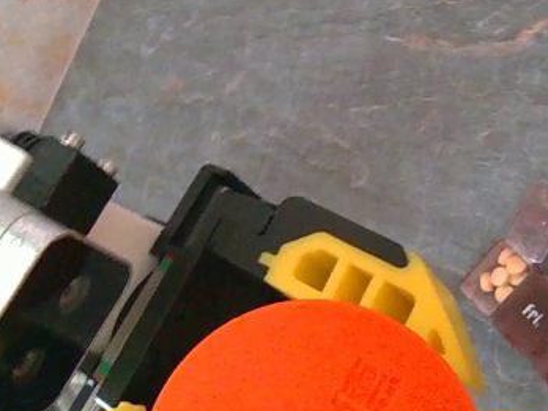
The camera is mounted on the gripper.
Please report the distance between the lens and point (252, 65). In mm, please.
503 millimeters
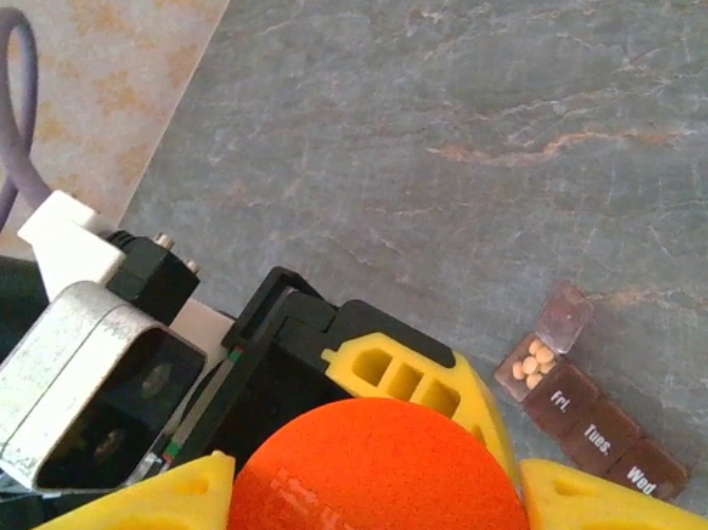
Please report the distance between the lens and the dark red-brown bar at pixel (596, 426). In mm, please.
294 millimeters
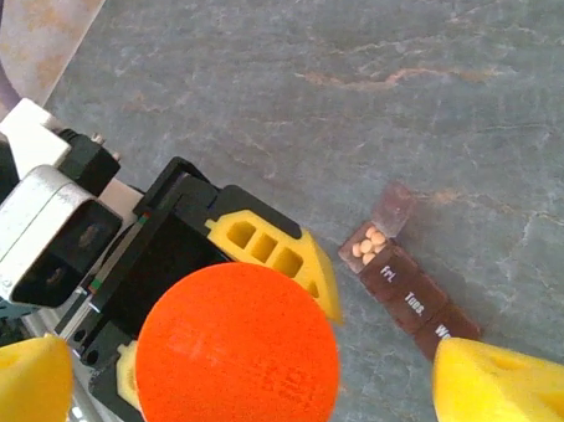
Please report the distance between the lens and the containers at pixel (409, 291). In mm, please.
358 millimeters
